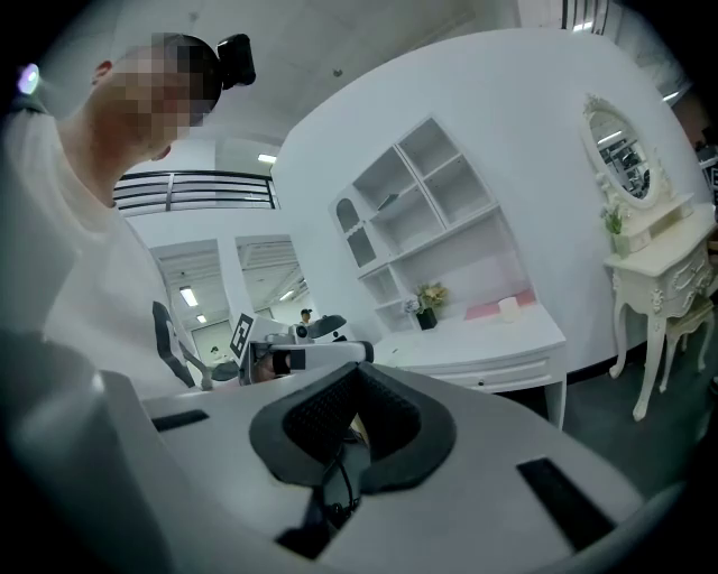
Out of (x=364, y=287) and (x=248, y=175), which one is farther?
(x=248, y=175)

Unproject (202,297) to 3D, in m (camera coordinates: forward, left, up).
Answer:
(3.083, 3.556, -0.362)

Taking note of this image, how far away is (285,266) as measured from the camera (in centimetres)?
376.1

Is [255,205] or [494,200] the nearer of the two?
[494,200]

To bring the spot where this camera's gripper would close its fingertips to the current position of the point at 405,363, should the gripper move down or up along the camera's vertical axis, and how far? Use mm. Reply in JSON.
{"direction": "down", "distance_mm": 317}

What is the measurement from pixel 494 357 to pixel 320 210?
188.7 cm

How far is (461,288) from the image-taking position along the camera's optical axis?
3.281 ft

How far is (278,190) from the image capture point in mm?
2372

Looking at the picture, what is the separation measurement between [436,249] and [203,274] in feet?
11.943

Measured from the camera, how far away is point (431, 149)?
90.6 centimetres

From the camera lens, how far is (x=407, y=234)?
117.3 centimetres

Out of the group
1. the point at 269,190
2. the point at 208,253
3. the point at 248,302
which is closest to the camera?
the point at 248,302

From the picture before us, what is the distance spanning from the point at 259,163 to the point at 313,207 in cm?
284.6

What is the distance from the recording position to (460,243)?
96.1cm

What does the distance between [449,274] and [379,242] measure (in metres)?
0.503

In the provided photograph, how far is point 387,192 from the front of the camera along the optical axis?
1171 mm

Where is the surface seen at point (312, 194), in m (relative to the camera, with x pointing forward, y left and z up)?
(1.812, 0.530, 1.013)

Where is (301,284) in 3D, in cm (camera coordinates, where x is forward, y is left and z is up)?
(441.4, 152.4, -6.3)

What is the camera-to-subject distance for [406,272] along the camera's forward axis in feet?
3.846

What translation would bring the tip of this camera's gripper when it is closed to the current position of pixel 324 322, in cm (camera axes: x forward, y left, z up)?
(130.7, 27.8, -29.2)

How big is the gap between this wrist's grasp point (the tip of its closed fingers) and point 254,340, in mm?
135

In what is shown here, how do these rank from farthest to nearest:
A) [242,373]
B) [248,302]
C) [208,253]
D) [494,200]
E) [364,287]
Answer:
1. [208,253]
2. [248,302]
3. [364,287]
4. [494,200]
5. [242,373]

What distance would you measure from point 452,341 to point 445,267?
1.704 ft

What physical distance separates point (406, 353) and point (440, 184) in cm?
99.7

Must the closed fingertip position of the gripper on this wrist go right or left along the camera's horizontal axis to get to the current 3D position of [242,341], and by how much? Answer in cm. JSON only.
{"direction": "left", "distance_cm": 13.4}

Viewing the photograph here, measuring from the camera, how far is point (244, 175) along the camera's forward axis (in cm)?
230.4

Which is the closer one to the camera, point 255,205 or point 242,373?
point 242,373
